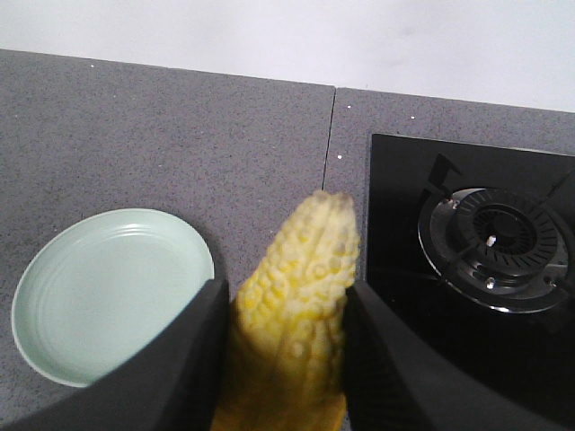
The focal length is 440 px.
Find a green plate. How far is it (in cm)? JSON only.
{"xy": [109, 283], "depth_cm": 48.1}
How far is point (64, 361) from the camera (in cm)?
42.3
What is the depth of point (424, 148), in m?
0.63
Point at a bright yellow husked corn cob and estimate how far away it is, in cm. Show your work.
Location: (284, 354)
Endpoints: (231, 308), (341, 316)
Size in pixels = √((341 − 231)² + (316 − 308)²) = 110 px
Physical size ≈ 2.8 cm
Distance = focal length × physical size ÷ size in pixels = 440 × 2.8 ÷ 110 = 11.2 cm
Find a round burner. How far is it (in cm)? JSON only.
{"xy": [496, 244], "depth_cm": 50.1}
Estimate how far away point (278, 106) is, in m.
0.69
